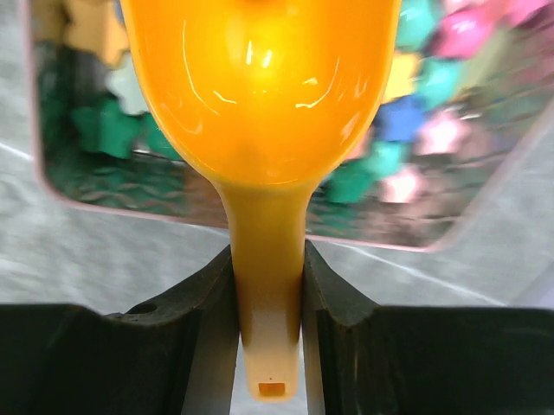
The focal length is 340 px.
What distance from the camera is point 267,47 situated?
81 mm

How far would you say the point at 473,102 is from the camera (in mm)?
162

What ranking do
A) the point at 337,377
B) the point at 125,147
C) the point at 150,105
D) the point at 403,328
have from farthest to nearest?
the point at 125,147
the point at 150,105
the point at 337,377
the point at 403,328

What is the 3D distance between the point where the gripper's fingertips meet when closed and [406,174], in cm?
8.2

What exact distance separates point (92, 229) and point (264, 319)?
11.5 centimetres

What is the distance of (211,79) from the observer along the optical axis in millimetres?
81

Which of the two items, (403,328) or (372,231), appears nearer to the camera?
(403,328)

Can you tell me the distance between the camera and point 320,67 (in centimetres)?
8.1

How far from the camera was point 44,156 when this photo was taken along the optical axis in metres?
0.102

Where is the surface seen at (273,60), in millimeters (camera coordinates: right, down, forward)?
(-2, -35, 81)

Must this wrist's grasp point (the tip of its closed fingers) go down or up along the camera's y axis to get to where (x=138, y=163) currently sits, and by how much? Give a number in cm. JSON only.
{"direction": "up", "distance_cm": 3.6}

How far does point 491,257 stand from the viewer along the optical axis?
0.266 metres

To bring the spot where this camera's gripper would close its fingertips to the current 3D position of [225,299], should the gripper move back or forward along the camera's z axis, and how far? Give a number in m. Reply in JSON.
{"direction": "back", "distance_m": 0.054}

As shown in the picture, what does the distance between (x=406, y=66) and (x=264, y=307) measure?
111mm

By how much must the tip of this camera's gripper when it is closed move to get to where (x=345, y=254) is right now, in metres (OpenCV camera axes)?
(0.047, 0.014, 0.079)

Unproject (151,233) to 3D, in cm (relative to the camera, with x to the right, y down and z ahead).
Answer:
(-7.2, 1.5, 18.5)

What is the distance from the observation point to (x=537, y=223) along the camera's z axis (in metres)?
0.253

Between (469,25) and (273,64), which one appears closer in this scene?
(273,64)

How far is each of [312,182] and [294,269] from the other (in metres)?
0.031

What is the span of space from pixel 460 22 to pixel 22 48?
166 mm

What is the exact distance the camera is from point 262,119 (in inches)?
3.27

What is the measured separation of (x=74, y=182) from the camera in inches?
4.52

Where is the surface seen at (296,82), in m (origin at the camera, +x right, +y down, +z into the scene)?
(0.003, -0.030, 0.082)

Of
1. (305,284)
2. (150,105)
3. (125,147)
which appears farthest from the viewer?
(125,147)

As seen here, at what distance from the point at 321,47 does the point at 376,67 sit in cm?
1.4

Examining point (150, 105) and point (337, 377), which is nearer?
point (337, 377)
